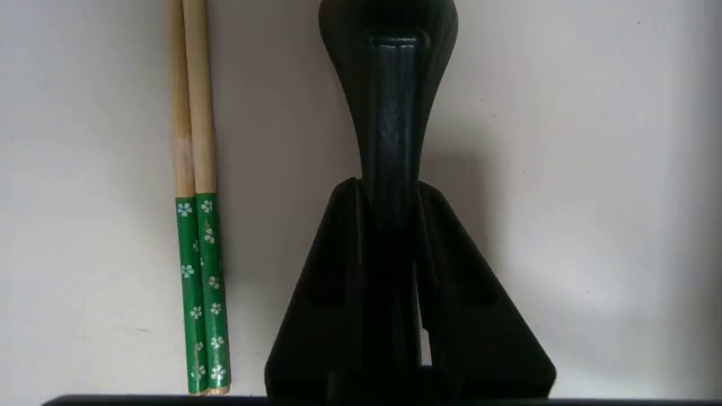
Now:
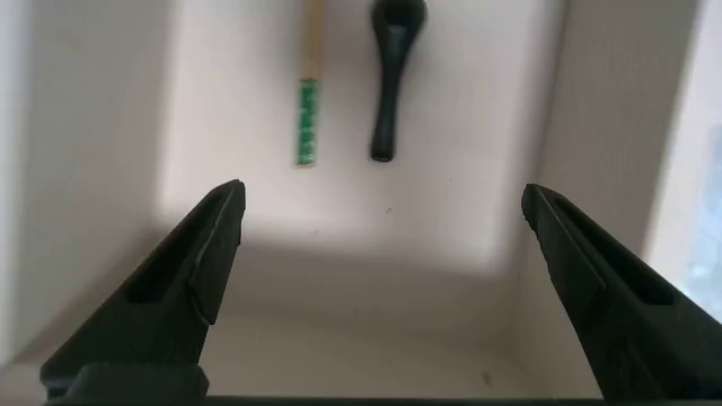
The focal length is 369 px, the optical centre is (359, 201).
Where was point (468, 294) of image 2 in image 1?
out of view
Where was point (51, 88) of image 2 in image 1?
out of view
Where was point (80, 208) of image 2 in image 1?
out of view
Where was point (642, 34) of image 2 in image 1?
out of view
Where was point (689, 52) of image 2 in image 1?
out of view
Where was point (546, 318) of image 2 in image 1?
out of view
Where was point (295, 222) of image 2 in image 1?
out of view
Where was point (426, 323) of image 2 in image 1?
out of view
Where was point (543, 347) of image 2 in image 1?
out of view
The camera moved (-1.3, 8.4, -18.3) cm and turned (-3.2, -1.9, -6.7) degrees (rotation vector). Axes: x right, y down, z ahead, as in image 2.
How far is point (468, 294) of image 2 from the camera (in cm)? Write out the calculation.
Same point in image 1: out of view, so can't triangulate
Depth ≈ 32.8 cm
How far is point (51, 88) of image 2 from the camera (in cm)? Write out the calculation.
Same point in image 1: out of view, so can't triangulate
Depth ≈ 20.1 cm
